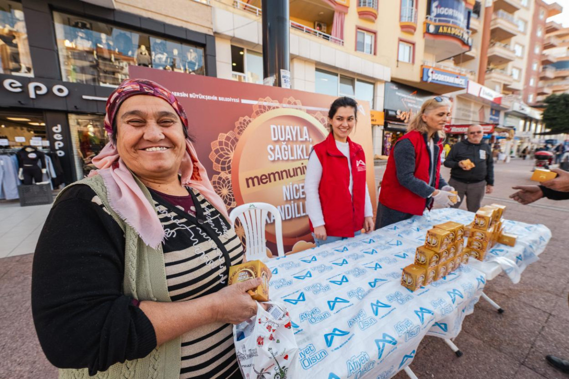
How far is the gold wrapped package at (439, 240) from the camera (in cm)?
133.0
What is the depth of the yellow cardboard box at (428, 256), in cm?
129.0
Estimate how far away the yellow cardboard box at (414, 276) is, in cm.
125.5
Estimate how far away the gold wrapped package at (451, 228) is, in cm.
144.4
